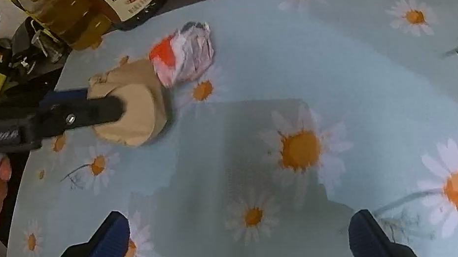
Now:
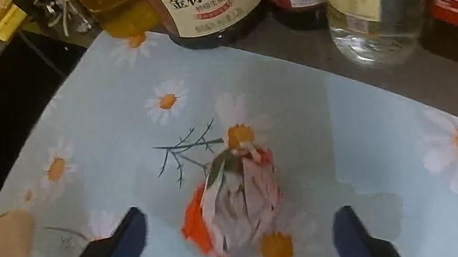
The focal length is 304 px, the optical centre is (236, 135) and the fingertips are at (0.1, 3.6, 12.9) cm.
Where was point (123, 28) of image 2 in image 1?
[85, 40]
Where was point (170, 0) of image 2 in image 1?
out of view
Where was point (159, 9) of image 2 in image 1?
[104, 7]
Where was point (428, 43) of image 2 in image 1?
out of view
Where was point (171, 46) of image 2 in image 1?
[119, 34]
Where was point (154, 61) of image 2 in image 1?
[111, 47]
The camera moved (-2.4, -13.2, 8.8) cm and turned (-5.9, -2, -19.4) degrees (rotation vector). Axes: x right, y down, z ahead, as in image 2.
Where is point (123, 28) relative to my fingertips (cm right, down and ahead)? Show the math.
Match in image 1: (85, 40)
Lens distortion: too large to triangulate
Depth by eye ≈ 29.4 cm
Right of the camera ≈ -12.1 cm
Down from the camera ≈ -11.4 cm
Offset = (right, down, depth) - fingertips = (-12.1, -11.4, 29.4) - (0.1, 3.6, 12.9) = (-12.2, -15.0, 16.5) cm
If I closed now, would that point be between the fingertips? no
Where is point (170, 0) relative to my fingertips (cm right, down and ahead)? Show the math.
Match in image 1: out of view, so can't triangulate
Depth by eye ≈ 19.8 cm
Right of the camera ≈ -4.7 cm
Down from the camera ≈ -9.7 cm
Offset = (right, down, depth) - fingertips = (-4.7, -9.7, 19.8) - (0.1, 3.6, 12.9) = (-4.8, -13.3, 6.9) cm
If I closed now, would that point be between the fingertips? no
